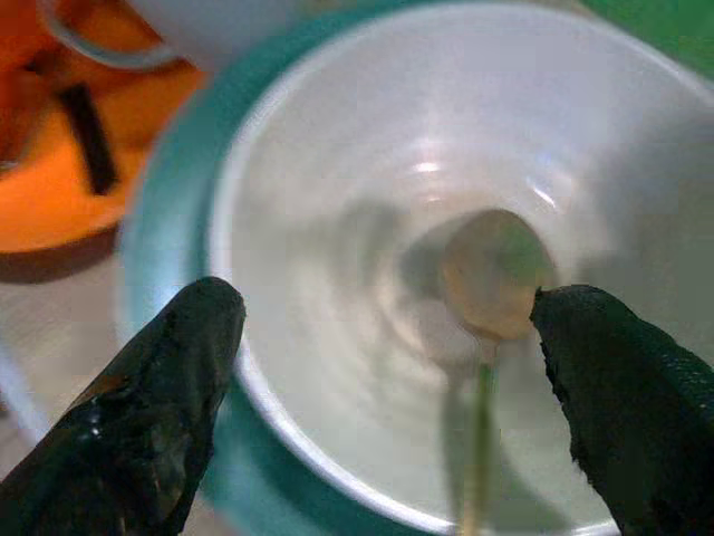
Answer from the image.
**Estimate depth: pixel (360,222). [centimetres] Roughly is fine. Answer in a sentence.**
Pixel (360,222) sits 16cm from the camera.

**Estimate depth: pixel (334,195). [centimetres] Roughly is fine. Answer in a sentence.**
Pixel (334,195) sits 15cm from the camera.

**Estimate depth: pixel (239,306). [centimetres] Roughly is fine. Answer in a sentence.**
Pixel (239,306) sits 10cm from the camera.

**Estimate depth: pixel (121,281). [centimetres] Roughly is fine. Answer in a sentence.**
Pixel (121,281) sits 14cm from the camera.

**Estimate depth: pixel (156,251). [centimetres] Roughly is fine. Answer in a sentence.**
Pixel (156,251) sits 15cm from the camera.

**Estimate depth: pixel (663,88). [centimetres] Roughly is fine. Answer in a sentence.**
Pixel (663,88) sits 13cm from the camera.

